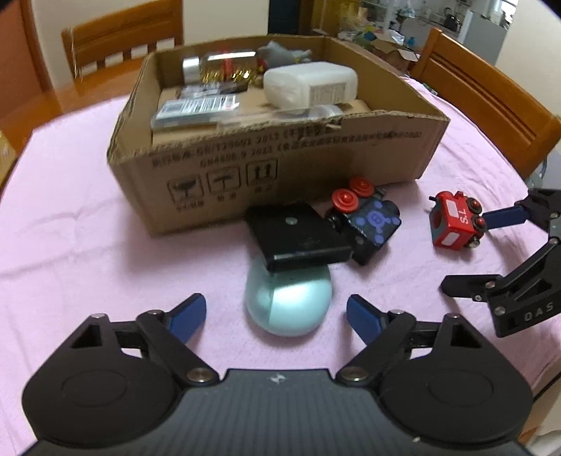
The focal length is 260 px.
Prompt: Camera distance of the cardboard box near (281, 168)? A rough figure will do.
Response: approx. 0.16 m

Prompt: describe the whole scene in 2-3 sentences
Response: A table with a light pink cover holds an open cardboard box with assorted items in it, including a white container. In front of the box are a pale blue-green rounded object, a black blocky piece and small red and dark blue items, with black gripper fingers at the bottom edge and another black mechanical part at the right. Wooden chairs stand around the table and there's some clutter in the background.

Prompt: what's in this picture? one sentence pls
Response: A black gripper faces a pale blue-green rounded object on a pink-covered table, with a cardboard box of odds and ends behind it and some small black, blue and red items nearby.

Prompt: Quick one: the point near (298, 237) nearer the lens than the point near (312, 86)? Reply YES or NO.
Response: YES

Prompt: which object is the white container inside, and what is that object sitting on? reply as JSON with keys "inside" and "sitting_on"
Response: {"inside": "open cardboard box", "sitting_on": "table with a light pink cover"}

